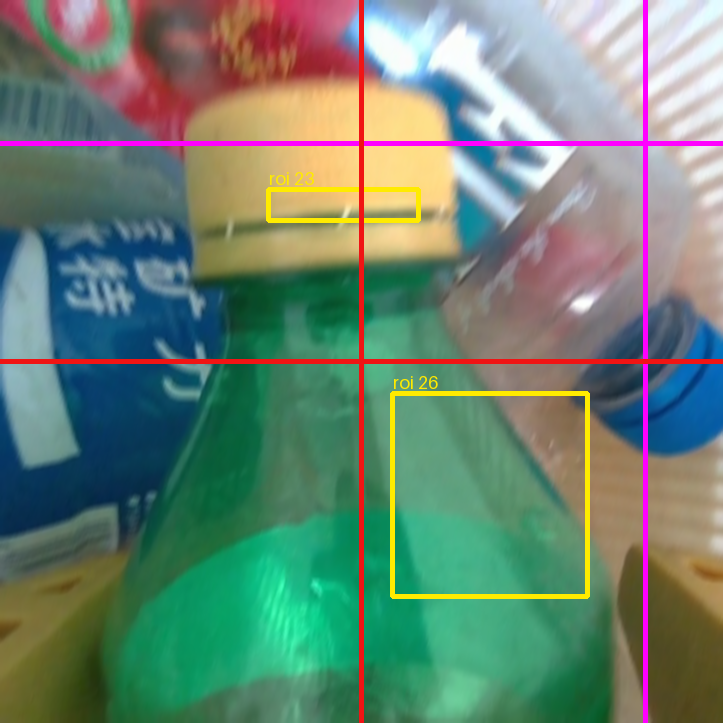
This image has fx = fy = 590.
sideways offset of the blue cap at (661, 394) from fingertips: right by 2 inches
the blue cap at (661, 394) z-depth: 5 inches
